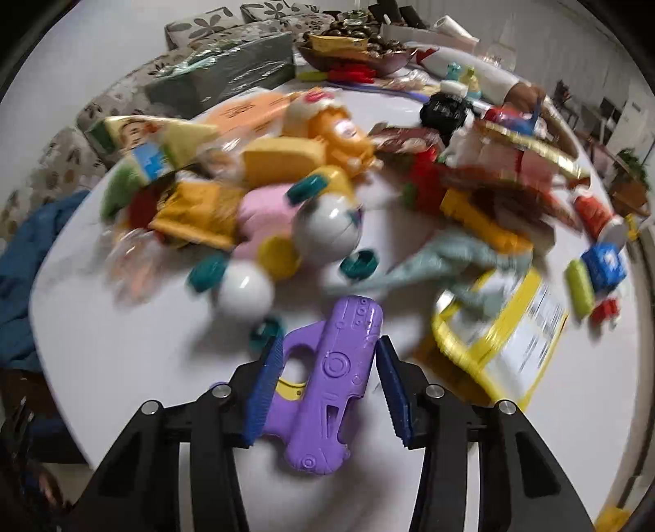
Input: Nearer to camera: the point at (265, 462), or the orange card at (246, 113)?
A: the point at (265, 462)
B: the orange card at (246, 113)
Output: A
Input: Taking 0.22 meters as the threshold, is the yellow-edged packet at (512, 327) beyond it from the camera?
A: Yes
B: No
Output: B
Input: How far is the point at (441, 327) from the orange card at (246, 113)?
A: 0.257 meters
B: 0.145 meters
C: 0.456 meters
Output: A
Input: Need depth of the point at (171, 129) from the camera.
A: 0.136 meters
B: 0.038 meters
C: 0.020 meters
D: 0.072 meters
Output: A
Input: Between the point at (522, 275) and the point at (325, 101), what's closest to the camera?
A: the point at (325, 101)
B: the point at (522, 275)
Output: B
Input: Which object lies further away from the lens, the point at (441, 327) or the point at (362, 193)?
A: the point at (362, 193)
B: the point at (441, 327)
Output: A
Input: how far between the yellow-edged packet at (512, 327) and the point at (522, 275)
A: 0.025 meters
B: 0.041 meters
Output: B
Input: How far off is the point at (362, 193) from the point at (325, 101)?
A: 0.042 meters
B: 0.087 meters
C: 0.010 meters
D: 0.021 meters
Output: B
